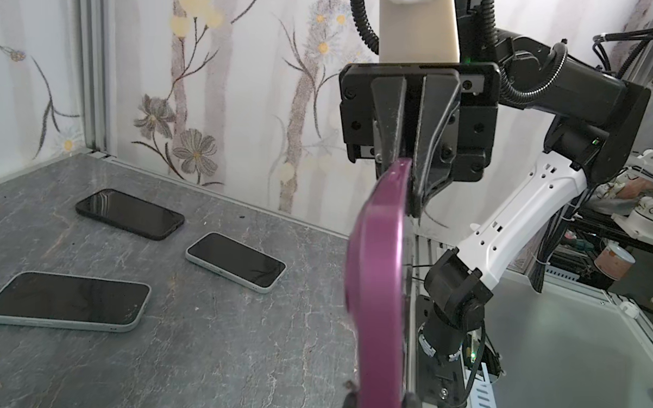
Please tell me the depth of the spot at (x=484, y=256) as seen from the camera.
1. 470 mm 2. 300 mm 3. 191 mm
1. 470 mm
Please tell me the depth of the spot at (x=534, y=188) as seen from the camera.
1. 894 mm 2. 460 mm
2. 460 mm
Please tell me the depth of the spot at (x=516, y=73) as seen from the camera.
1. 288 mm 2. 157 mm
1. 288 mm
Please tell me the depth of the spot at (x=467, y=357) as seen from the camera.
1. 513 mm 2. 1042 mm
1. 513 mm
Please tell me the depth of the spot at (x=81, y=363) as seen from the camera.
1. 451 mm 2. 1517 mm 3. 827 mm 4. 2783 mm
1. 451 mm
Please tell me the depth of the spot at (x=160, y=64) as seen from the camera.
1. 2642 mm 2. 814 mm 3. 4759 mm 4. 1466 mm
2. 814 mm
